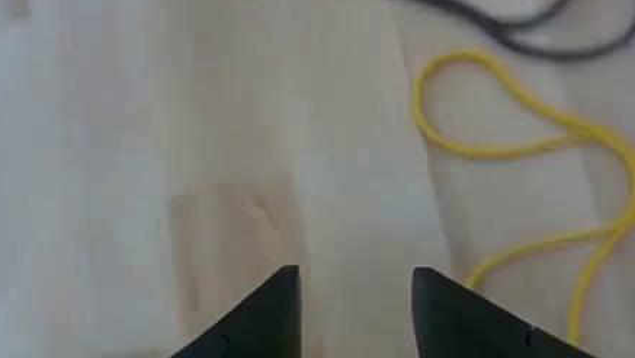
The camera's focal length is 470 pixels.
Prompt: Please give distance of the point at (163, 316) from the point at (458, 89).
(A) 6.5 centimetres
(B) 12.1 centimetres
Response: B

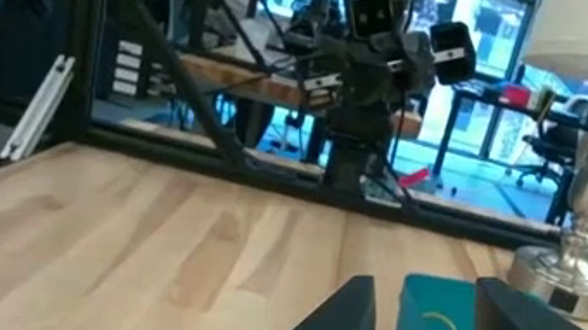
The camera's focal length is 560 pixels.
Prompt: Please give distance of the point at (94, 230) from the point at (234, 49).
(A) 662.2 centimetres
(B) 340.8 centimetres
(C) 175.4 centimetres
Response: C

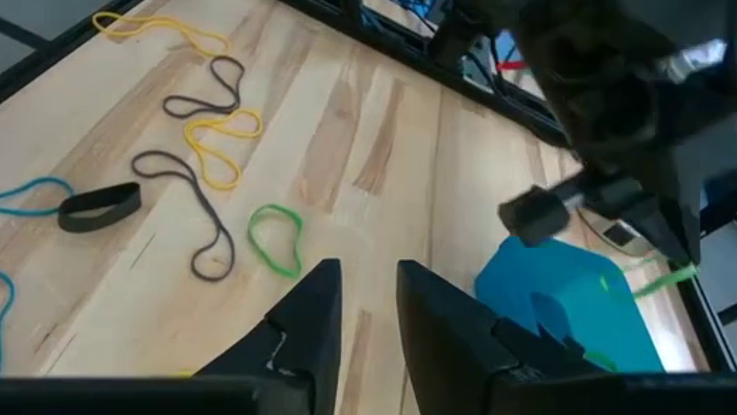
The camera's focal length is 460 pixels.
Prompt: Please give distance of the point at (567, 97) from the point at (418, 61).
(A) 39.7 centimetres
(B) 84.8 centimetres
Response: A

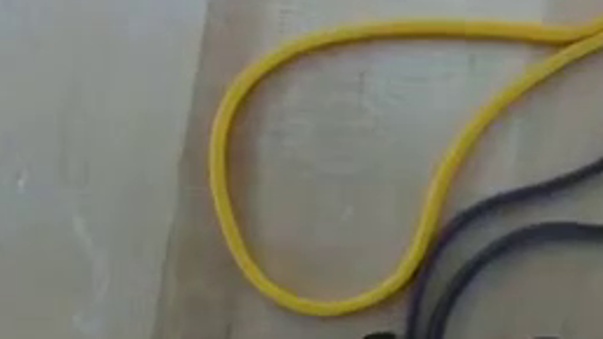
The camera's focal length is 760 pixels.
Prompt: Please give distance of the point at (241, 239) from the point at (265, 115).
Response: 1.5 centimetres

